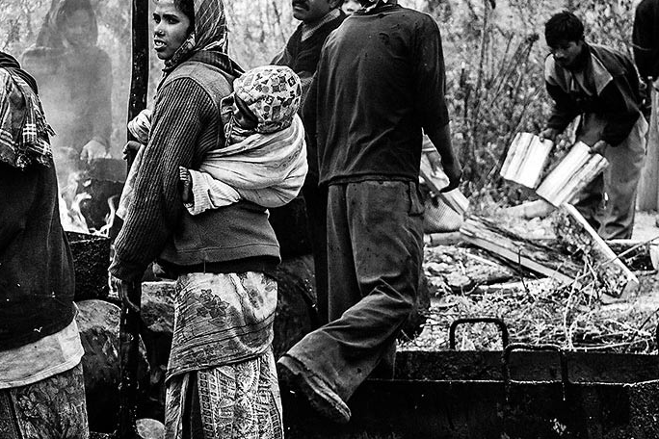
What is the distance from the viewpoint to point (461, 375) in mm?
6801

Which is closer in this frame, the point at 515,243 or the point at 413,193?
the point at 413,193

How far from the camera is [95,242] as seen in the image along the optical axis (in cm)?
640

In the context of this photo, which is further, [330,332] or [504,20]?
[504,20]

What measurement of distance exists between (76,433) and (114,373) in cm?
154

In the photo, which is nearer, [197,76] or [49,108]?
[197,76]

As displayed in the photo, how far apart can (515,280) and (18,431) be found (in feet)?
17.9

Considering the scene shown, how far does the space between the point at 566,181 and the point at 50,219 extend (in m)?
5.86

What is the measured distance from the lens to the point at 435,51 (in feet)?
21.1

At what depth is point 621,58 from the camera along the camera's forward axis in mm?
10092

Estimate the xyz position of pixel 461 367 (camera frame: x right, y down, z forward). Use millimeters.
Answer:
(606, 682, 6816)

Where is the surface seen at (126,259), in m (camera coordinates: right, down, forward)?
(-0.71, 0.14, 5.16)

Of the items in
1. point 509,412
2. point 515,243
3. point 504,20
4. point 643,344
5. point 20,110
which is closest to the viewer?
point 20,110

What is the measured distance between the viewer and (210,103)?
5183mm

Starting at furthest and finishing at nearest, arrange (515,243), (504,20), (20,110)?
(504,20), (515,243), (20,110)

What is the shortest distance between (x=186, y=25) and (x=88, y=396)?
5.89ft

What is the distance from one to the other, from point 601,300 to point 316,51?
3101 millimetres

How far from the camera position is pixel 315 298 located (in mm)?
6670

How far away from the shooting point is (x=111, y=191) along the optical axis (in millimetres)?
8509

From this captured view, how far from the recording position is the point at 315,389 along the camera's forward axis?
6007 mm

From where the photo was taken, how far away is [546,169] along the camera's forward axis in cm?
1092

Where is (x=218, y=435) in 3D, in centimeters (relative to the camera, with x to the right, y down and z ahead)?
(-39, 75, 513)

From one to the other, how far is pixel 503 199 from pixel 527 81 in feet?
5.46
